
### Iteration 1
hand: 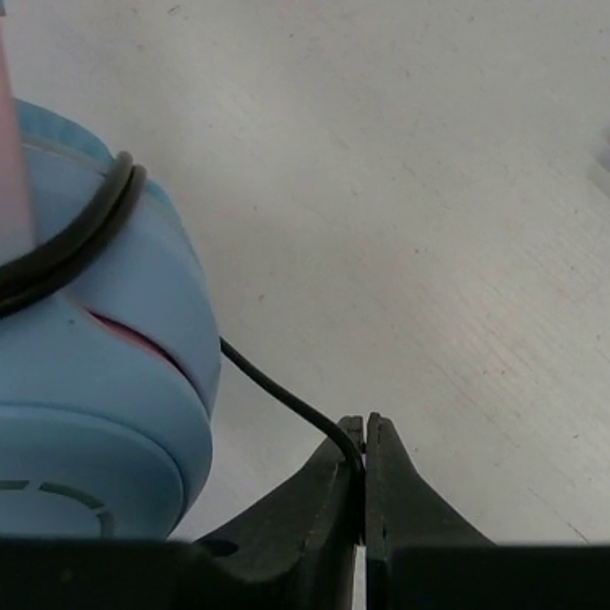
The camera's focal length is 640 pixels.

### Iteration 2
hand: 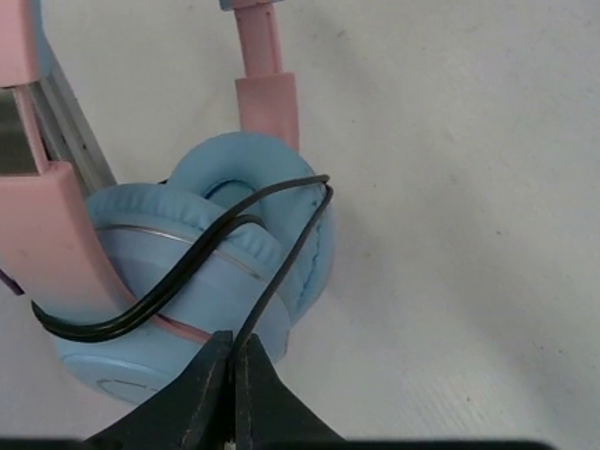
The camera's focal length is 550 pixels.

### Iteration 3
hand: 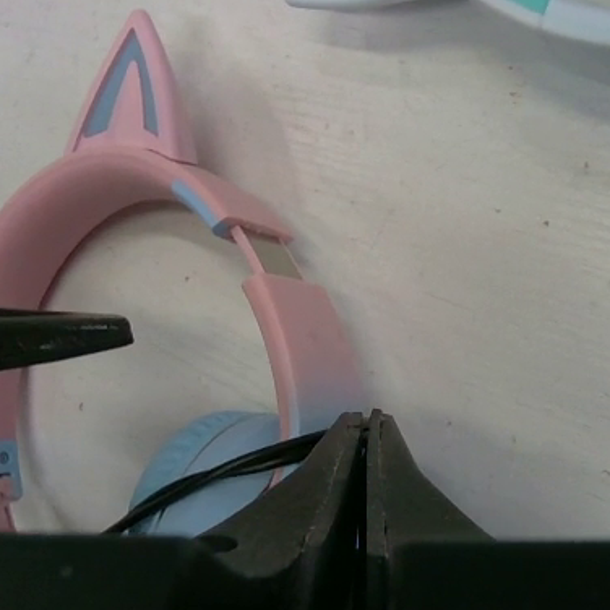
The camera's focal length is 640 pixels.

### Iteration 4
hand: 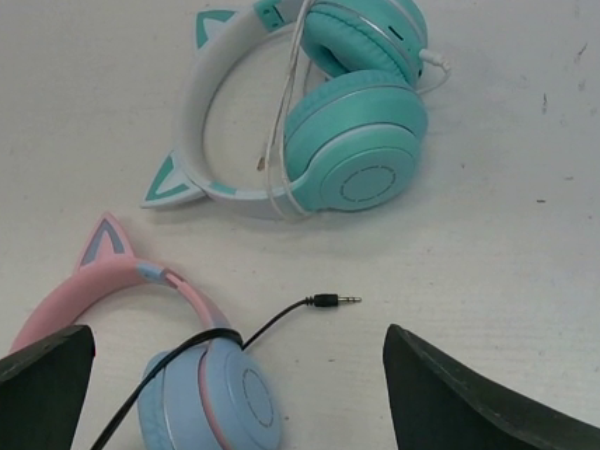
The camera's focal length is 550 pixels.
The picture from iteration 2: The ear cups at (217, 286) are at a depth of sixteen centimetres.
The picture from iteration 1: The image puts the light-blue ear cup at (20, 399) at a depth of ten centimetres.
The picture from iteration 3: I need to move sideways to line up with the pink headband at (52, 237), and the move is twelve centimetres to the left.
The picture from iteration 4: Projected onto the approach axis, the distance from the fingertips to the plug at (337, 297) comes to thirteen centimetres.
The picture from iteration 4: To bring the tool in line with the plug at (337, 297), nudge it right.
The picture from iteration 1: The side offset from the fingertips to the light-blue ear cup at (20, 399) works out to five centimetres to the left.
